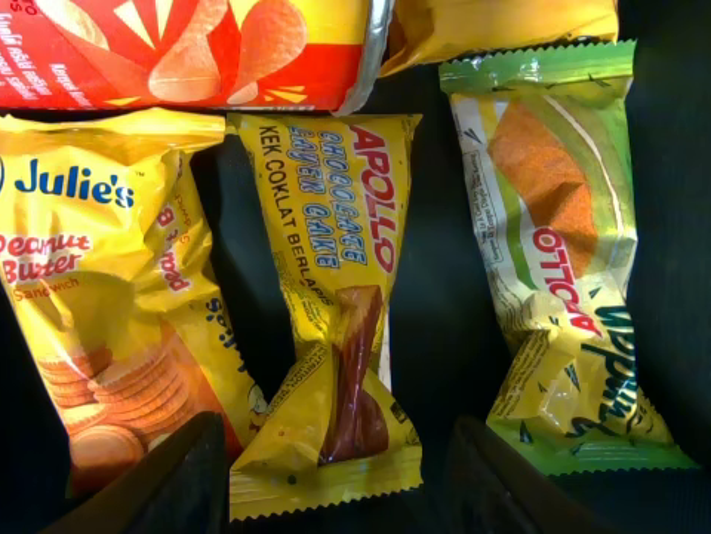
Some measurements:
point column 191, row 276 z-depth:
11.7 centimetres
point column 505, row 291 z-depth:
14.4 centimetres
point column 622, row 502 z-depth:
11.8 centimetres
